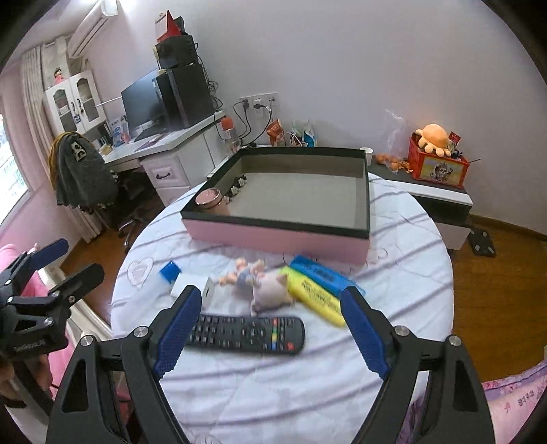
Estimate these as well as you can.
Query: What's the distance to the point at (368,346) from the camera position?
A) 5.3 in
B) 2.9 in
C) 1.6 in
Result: B
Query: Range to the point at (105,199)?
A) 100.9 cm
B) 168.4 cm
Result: A
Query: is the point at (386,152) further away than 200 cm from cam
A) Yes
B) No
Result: B
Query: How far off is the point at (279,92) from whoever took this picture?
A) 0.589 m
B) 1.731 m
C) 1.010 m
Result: C
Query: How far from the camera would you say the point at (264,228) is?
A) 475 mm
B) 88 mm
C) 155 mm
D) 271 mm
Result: D
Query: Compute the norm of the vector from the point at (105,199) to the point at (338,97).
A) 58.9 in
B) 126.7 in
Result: A
